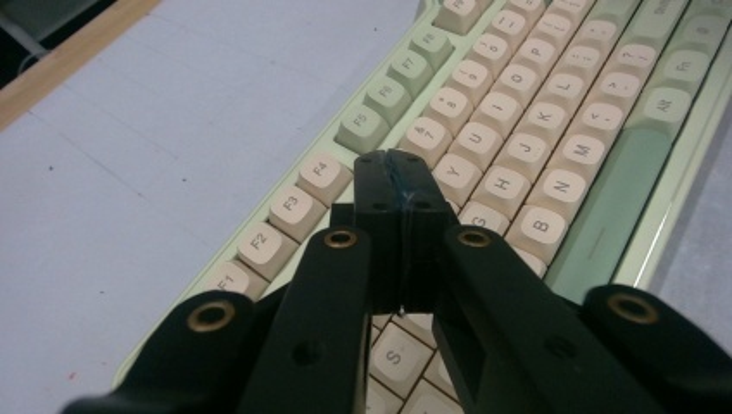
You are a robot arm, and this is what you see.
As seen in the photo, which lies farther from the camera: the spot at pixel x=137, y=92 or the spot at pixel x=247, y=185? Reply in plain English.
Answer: I'd go with the spot at pixel x=137, y=92.
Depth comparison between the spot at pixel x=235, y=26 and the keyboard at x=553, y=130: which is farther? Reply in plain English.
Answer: The more distant is the spot at pixel x=235, y=26.
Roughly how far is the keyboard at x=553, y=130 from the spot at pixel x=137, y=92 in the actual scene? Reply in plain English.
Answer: Somewhere around 271 mm.
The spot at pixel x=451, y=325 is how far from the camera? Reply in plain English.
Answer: Around 82 mm.
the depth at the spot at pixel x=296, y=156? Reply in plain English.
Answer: 210 mm from the camera.
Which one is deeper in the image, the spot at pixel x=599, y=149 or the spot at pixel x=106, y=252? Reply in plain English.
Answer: The spot at pixel x=106, y=252 is further.
